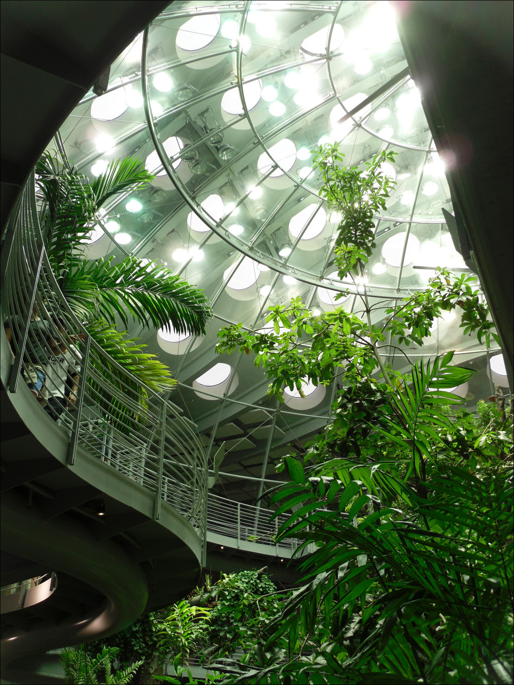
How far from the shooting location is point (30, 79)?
9.28 ft

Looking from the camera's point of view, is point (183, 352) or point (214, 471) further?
point (183, 352)

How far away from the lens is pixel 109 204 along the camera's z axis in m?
13.2

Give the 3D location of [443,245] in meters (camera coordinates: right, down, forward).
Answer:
(5.29, -2.74, 15.59)

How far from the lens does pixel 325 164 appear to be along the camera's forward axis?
5.52m

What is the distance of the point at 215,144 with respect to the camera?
12773 millimetres

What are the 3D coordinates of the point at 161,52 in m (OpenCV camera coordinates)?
(-1.82, -5.53, 10.46)

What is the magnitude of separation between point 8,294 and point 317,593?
320 cm

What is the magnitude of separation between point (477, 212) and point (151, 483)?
554 centimetres

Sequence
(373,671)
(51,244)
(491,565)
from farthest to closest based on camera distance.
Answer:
(51,244) → (373,671) → (491,565)

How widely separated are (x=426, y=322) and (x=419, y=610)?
3028 mm

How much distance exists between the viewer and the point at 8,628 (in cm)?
992

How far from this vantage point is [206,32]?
34.6 ft

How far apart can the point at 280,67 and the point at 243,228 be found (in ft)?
13.4

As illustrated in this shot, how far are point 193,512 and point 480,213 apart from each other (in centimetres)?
606

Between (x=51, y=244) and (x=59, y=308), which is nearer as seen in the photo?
(x=59, y=308)

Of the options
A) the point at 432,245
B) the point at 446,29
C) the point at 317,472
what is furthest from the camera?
the point at 432,245

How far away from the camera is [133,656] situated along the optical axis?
35.0ft

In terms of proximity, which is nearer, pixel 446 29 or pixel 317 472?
pixel 446 29

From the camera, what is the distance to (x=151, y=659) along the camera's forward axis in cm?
1084

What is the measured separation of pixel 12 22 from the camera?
8.58ft

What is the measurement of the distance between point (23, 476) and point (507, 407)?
226 inches

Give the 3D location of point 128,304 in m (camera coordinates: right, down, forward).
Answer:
(-1.64, -0.49, 7.00)
